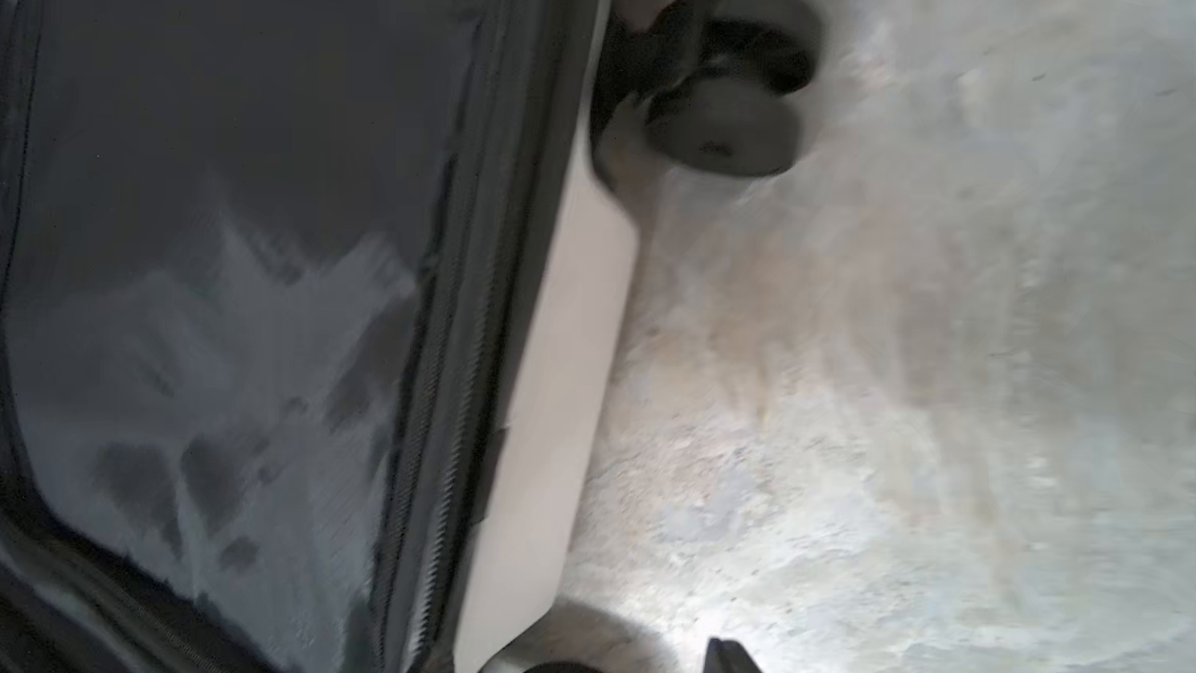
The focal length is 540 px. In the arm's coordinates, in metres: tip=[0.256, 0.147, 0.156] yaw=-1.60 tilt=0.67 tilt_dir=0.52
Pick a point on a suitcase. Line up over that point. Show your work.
Suitcase: at (277, 241)
Spot straight below the gripper: (719, 511)
Offset right in the picture ≈ -0.127 m
Offset up in the picture ≈ 0.092 m
Picture right, in the arm's axes = (cos(yaw), sin(yaw)) = (cos(-1.60), sin(-1.60)) = (-0.029, -1.000)
Picture up, in the arm's axes = (-sin(yaw), cos(yaw)) = (1.000, -0.029)
Move = offset right * picture right + offset up * picture up = -0.127 * (-0.029, -1.000) + 0.092 * (1.000, -0.029) = (0.096, 0.124) m
New position = tip + move = (0.256, 0.147) + (0.096, 0.124) = (0.352, 0.271) m
Distance to move = sqrt(0.096^2 + 0.124^2) = 0.157 m
Lined up already (within 0.02 m)? 0.157 >= 0.02, so no
